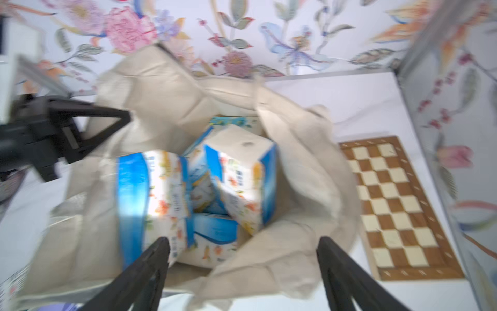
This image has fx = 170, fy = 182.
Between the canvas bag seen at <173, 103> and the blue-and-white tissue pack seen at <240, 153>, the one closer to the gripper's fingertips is the blue-and-white tissue pack.
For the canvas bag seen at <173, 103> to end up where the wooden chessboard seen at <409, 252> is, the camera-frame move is 40.0 centimetres to the right, 23.5 centimetres down and 0.5 centimetres forward.
